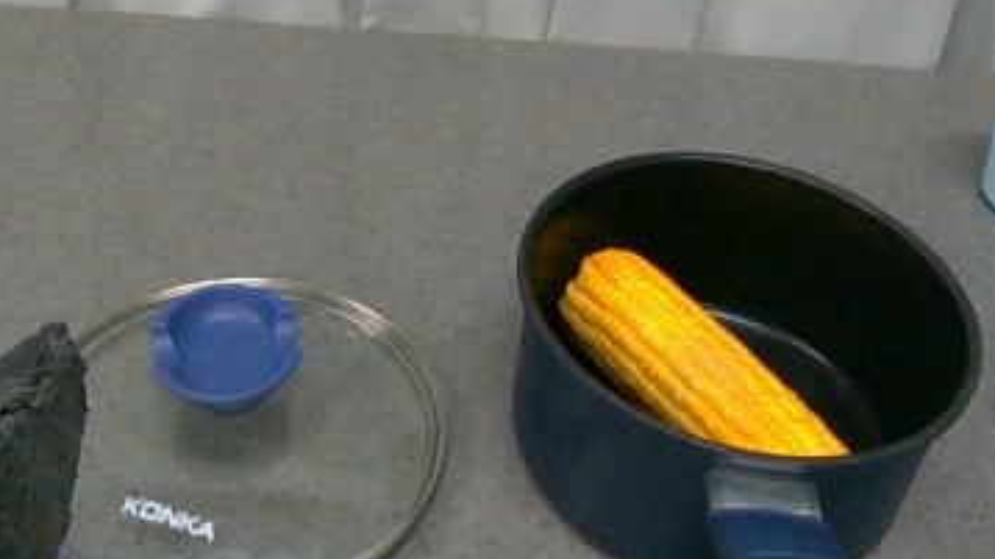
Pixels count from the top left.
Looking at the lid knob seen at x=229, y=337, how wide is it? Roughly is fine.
around 2 inches
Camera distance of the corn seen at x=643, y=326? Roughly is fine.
around 17 inches
